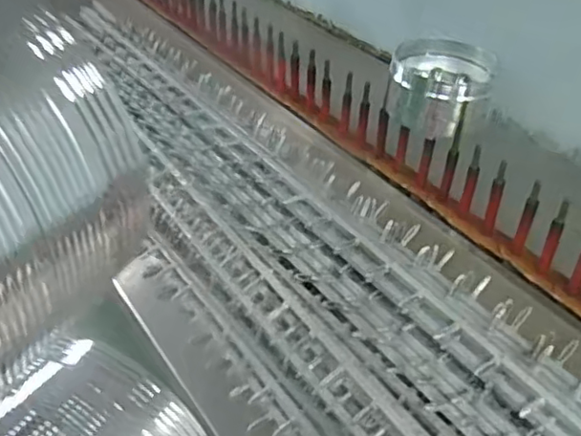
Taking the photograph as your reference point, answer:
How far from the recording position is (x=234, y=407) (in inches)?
37.04

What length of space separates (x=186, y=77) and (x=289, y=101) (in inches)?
8.83

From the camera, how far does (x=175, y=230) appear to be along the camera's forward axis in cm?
109.5

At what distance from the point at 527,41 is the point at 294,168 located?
2.077ft

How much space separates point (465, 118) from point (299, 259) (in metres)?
0.324

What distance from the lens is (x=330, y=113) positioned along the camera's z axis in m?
1.190

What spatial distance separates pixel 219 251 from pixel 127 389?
63.6 cm

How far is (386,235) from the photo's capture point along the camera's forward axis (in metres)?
0.913

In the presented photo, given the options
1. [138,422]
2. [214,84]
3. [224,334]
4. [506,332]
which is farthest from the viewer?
[214,84]

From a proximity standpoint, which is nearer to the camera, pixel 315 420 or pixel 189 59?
pixel 315 420

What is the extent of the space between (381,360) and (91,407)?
50.7 centimetres

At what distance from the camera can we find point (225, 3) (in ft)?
4.605

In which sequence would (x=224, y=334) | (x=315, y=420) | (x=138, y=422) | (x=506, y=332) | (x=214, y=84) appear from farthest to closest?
(x=214, y=84) → (x=224, y=334) → (x=315, y=420) → (x=506, y=332) → (x=138, y=422)

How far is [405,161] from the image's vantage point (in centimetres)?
105.9

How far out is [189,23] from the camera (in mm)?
1590

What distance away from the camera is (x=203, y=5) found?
59.14 inches

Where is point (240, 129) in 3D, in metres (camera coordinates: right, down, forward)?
(-0.092, -0.163, 1.138)

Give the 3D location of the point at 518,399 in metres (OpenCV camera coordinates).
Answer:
(0.265, 0.211, 0.704)

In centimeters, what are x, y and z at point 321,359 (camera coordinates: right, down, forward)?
(4.3, 19.3, 83.6)

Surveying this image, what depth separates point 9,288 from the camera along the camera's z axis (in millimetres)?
204

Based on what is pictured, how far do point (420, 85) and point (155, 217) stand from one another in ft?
1.778

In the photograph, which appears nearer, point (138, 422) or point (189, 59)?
point (138, 422)

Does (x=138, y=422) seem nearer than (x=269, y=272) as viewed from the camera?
Yes
